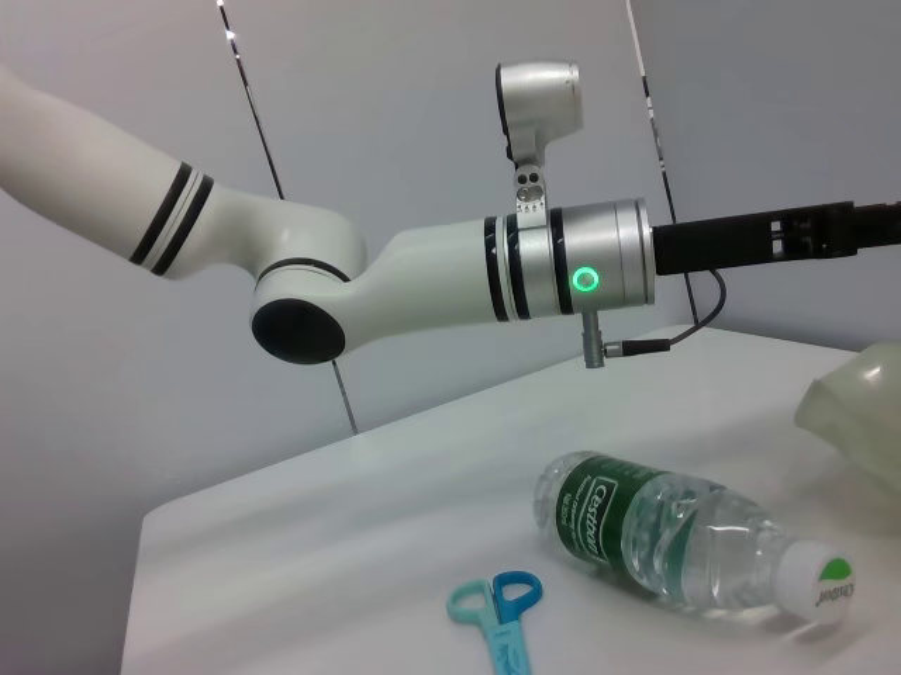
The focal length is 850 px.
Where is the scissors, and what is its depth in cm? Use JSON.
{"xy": [499, 618], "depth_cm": 45.2}
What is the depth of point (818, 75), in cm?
68.3
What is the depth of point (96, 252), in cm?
80.6
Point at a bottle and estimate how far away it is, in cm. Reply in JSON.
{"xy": [696, 542], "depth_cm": 39.3}
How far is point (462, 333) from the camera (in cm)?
91.7
